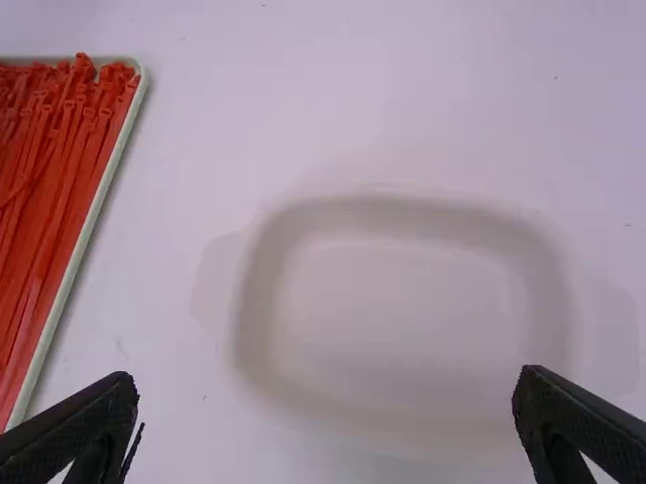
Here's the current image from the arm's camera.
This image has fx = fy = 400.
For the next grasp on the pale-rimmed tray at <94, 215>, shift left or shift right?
left
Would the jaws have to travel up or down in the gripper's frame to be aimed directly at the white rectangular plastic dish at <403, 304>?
down
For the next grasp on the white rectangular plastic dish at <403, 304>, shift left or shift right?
right
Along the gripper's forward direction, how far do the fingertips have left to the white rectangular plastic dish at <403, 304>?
around 14.3 centimeters
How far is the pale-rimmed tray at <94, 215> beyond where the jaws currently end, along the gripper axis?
around 21.8 centimeters
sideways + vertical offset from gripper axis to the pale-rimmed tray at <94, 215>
left 18.2 centimeters / down 4.0 centimeters
